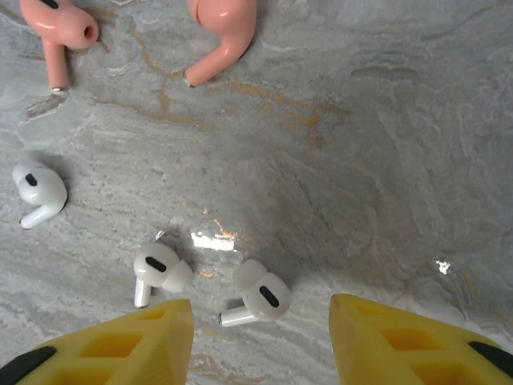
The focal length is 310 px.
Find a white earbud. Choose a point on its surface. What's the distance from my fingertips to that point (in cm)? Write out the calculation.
Where the fingertips would meet: pixel (261, 311), depth ~ 9.3 cm
White earbud: pixel (42, 188), depth ~ 11.8 cm
Ahead = object depth - fingertip depth = 11.8 - 9.3 = 2.5 cm
Right of the fingertips ~ -8.3 cm
Down from the fingertips ~ -3.7 cm
Distance = sqrt(ahead**2 + right**2 + down**2) = sqrt(2.5**2 + (-8.3)**2 + (-3.7)**2) = 9.4 cm
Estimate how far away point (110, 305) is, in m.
0.142
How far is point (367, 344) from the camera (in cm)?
6.5
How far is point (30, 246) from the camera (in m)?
0.147
